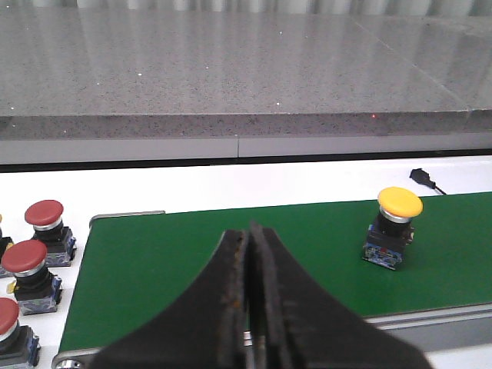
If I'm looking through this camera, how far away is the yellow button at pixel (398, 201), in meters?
The depth is 0.337 m.

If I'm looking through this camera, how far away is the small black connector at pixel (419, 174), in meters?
The depth is 0.599 m.

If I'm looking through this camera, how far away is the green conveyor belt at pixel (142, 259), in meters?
The depth is 0.362 m.

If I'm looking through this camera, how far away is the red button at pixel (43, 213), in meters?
The depth is 0.400 m.

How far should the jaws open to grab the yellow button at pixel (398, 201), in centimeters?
Around 3.7 cm, I'd say.

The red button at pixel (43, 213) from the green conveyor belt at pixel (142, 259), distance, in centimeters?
Roughly 12.7 cm in a straight line.

